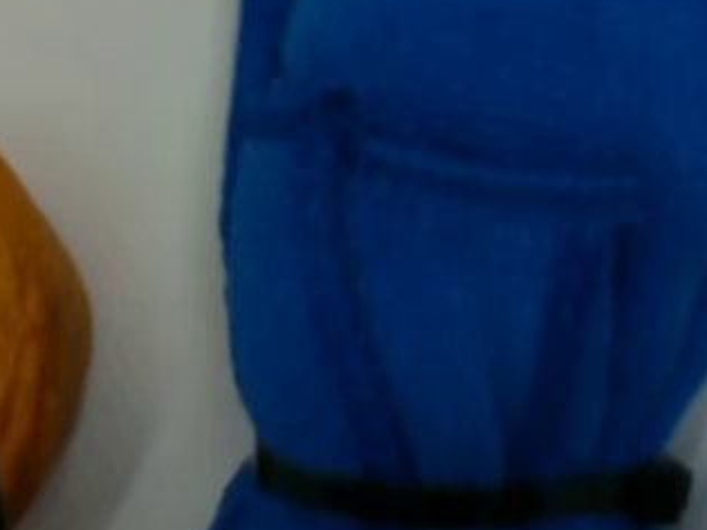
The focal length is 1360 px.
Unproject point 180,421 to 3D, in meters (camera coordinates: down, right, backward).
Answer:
(0.021, -0.023, -0.186)

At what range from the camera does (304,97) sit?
0.143 m

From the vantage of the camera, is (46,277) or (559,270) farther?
(46,277)

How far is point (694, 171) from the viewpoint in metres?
0.137

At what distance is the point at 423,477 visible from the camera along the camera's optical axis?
140 mm

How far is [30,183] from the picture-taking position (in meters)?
0.198

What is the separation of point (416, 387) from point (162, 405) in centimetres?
5.8

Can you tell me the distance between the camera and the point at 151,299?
0.188m

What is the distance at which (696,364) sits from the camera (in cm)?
14.9

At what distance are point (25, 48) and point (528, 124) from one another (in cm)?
9.0

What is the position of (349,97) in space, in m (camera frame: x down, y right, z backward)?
(-0.017, 0.000, -0.140)

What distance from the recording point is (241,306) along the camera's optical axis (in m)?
0.150

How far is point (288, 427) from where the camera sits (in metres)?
0.146

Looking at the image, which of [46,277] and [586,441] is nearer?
[586,441]

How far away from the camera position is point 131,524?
188mm

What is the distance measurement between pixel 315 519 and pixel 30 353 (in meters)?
0.054

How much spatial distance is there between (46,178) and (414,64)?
0.077 metres

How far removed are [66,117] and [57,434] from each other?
0.044m

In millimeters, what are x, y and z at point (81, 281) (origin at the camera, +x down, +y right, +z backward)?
(2, -39, -197)

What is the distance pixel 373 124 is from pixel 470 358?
2.6 cm

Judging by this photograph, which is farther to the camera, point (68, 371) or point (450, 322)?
point (68, 371)
